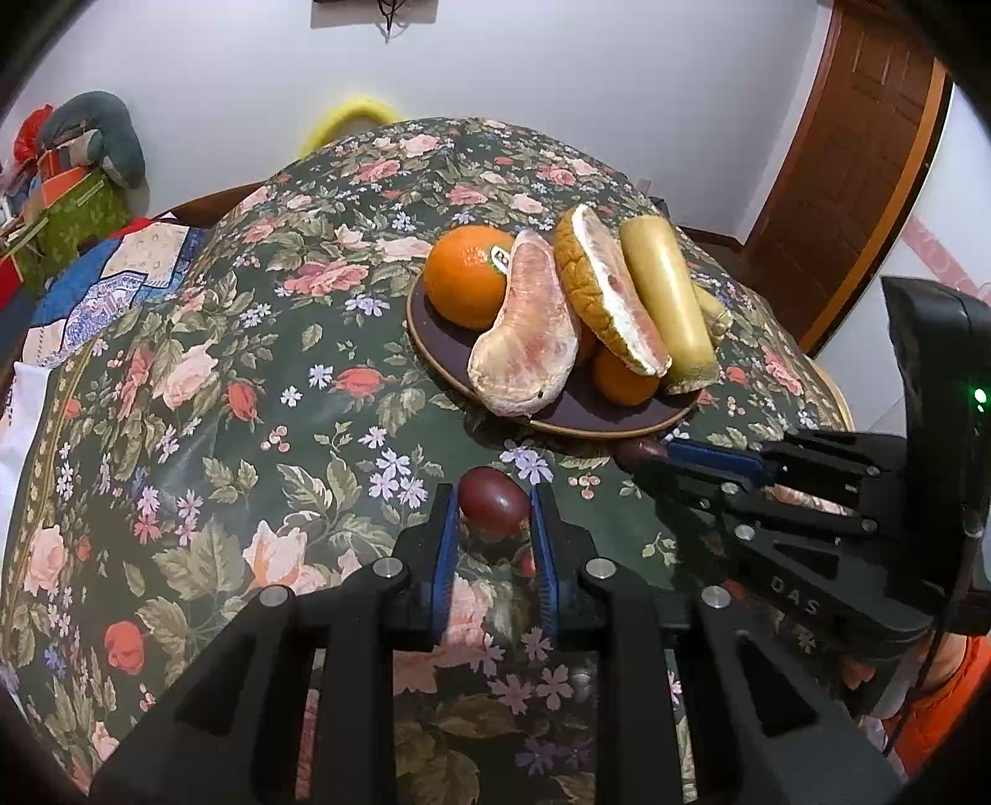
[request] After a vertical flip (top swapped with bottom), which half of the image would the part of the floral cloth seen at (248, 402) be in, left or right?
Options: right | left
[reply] left
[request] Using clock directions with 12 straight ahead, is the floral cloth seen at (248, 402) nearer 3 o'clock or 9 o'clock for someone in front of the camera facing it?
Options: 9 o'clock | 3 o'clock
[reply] 3 o'clock
